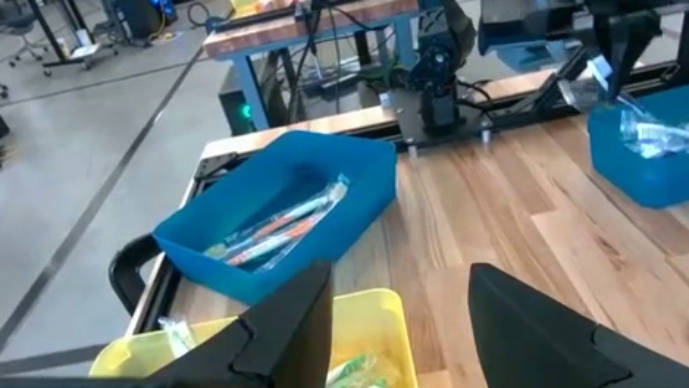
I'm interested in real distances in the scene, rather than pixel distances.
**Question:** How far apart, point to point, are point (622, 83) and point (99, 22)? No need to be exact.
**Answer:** roughly 21 ft

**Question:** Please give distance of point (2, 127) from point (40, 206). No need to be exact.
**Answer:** It's about 5 ft.

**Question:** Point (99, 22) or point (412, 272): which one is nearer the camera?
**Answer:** It's point (412, 272).

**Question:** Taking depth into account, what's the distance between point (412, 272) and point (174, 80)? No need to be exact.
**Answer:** Somewhere around 15 ft.

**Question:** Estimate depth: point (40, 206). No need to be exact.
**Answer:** The camera is 9 ft from point (40, 206).

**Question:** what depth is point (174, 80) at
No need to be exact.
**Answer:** About 15 ft.

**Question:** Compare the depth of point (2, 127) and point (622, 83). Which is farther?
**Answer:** I think point (2, 127).

